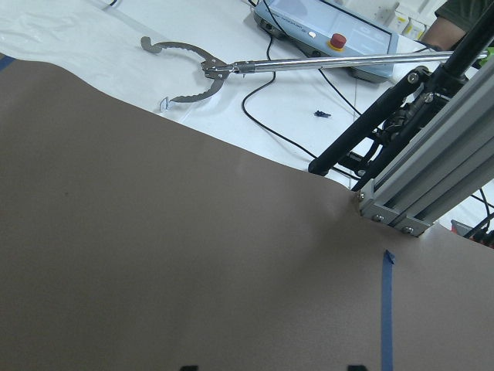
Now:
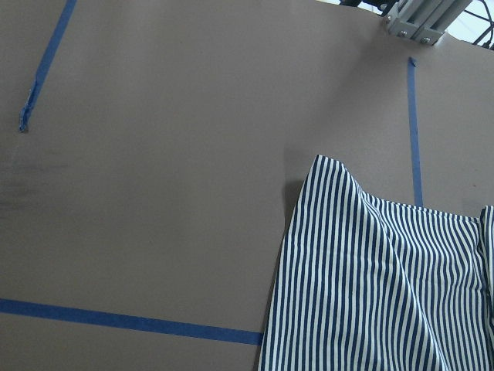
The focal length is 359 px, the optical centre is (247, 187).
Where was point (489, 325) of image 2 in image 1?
out of view
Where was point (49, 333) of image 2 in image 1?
out of view
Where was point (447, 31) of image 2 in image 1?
[437, 222]
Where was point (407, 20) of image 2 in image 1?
[385, 204]
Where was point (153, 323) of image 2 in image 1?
out of view
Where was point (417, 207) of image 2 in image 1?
out of view
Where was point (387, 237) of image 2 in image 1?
out of view
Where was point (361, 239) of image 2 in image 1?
out of view
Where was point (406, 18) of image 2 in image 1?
[383, 201]
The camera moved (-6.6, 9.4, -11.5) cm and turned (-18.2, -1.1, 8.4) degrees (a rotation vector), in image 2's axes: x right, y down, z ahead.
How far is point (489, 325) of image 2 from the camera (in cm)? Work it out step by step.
Same point in image 1: out of view, so can't triangulate
Depth: about 34.1 cm
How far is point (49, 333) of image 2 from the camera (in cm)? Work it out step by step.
Same point in image 1: out of view, so can't triangulate
Depth: about 27.1 cm
